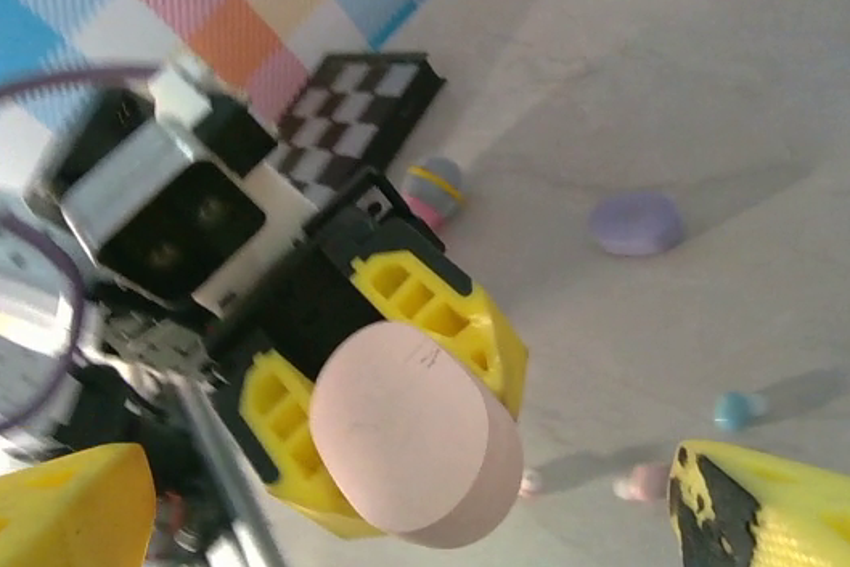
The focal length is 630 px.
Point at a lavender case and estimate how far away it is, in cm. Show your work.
Pixel: (633, 225)
Edges: (590, 228), (681, 220)
Size in pixels = sqrt((681 - 590)^2 + (228 - 220)^2) = 91 px
Real size: about 5.9 cm
Distance = focal length * real size / size in pixels = 630 * 5.9 / 91 = 40.8 cm
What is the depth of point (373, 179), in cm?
22.6
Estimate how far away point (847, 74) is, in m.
0.43
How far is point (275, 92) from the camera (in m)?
0.82
